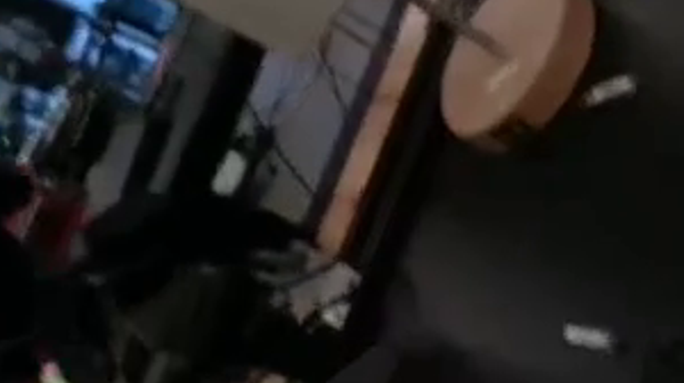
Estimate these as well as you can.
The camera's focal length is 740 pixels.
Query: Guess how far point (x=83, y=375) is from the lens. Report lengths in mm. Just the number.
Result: 325
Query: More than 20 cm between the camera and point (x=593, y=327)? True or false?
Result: true
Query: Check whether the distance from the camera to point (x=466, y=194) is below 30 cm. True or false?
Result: false
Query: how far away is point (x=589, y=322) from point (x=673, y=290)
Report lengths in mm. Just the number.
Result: 59
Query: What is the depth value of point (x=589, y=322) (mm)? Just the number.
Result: 405
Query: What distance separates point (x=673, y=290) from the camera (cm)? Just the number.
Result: 36.1
